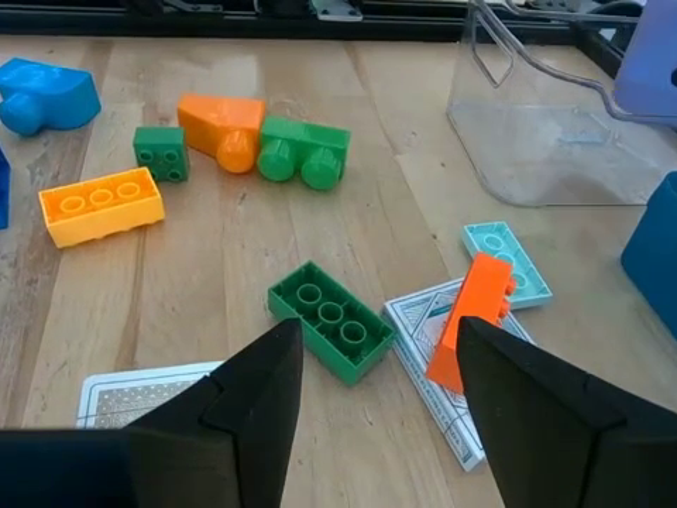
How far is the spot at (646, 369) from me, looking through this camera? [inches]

10.3 in.

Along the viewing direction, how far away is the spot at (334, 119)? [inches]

15.7 in.

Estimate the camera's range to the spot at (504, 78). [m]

0.304 m.

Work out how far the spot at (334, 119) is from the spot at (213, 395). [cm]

36.0 cm.

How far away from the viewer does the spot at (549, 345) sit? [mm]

265 mm.

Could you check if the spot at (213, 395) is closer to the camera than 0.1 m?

Yes.

